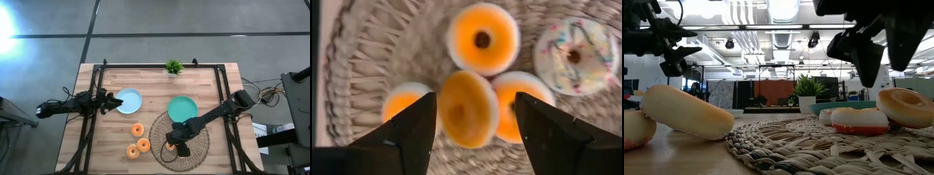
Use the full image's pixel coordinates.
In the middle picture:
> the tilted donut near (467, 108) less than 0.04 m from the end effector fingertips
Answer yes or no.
yes
